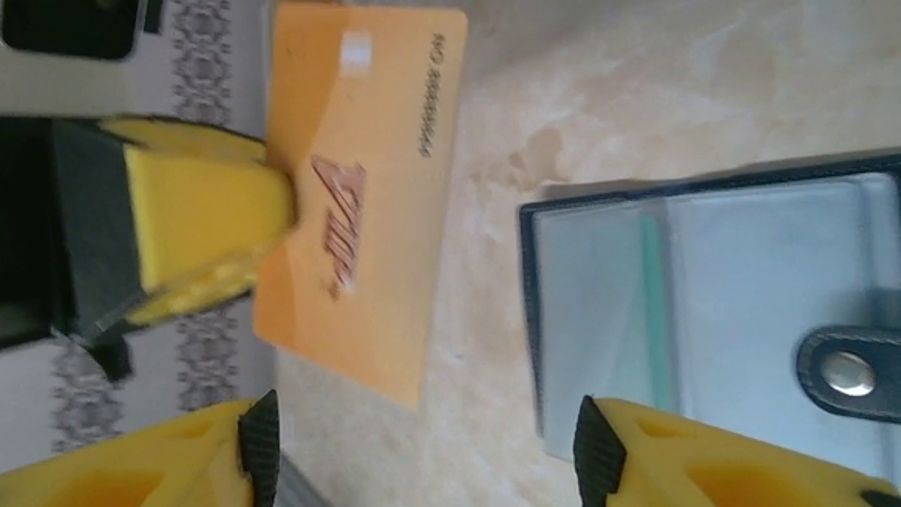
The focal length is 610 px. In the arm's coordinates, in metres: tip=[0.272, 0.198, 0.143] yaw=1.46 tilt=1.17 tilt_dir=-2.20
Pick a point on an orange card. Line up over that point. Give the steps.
Orange card: pixel (367, 207)
Going straight down, the gripper lands at: (844, 351)
Error right in the image: about -0.044 m
Error up in the image: about 0.034 m
Image right, in the arm's axes = (cos(yaw), sin(yaw)) = (cos(1.46), sin(1.46)) = (0.111, 0.994)
Image up, in the arm's axes = (-sin(yaw), cos(yaw)) = (-0.994, 0.111)
Move = error right * image right + error up * image up = -0.044 * (0.111, 0.994) + 0.034 * (-0.994, 0.111) = (-0.039, -0.040) m
Target = tip + move = (0.272, 0.198) + (-0.039, -0.040) = (0.233, 0.158) m
Distance to move = sqrt((-0.039)^2 + (-0.040)^2) = 0.056 m
Lined up to begin with (within 0.02 m)? 0.056 >= 0.02, so no
